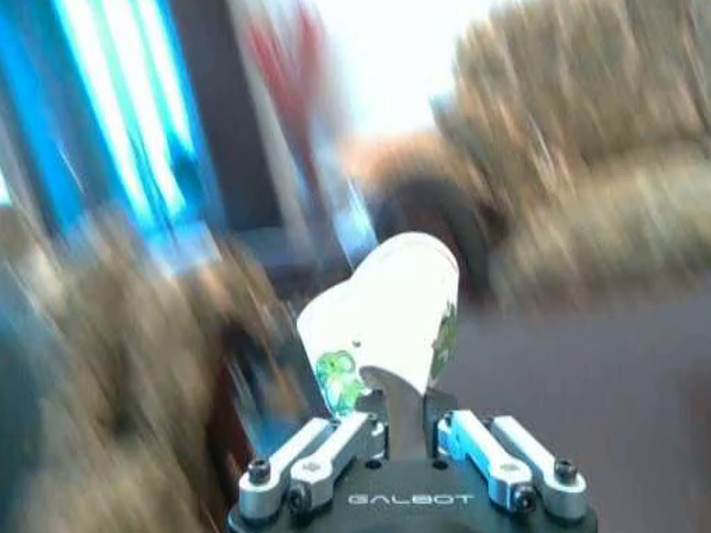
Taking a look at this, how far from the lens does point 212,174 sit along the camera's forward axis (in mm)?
2115

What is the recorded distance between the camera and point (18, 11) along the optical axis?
2.63 m

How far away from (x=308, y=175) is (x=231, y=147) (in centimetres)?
42.5

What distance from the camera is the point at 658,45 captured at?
4.150 ft

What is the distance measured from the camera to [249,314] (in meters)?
0.99

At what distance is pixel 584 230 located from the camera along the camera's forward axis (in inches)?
38.80

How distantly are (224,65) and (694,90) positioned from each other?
1.89m

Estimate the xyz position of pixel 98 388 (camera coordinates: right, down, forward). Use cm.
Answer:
(-49.9, 17.8, 90.3)

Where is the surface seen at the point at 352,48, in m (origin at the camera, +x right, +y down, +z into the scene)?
(-0.013, -0.729, 2.020)

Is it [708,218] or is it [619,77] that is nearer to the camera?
[708,218]

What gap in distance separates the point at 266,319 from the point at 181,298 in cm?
20.4

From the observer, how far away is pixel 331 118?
215.0cm

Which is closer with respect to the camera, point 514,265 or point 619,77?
point 514,265

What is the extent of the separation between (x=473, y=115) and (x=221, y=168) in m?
1.33

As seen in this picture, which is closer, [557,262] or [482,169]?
[557,262]

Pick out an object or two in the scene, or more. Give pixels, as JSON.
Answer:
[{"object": "cup", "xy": [388, 322]}]

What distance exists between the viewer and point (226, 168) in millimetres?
2175

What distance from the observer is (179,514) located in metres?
0.80
